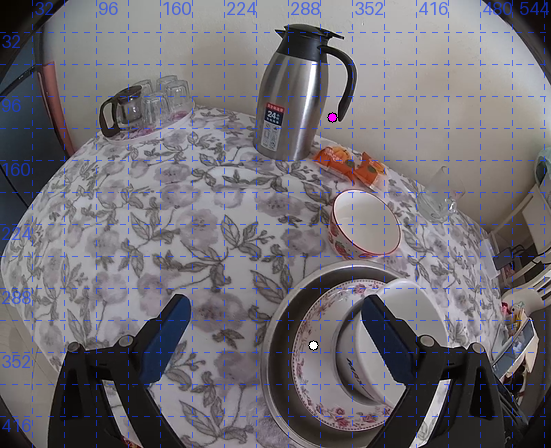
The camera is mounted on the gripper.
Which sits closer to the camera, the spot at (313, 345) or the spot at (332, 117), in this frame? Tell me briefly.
The spot at (313, 345) is nearer the lens.

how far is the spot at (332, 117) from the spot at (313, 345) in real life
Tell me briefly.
~49.9 centimetres

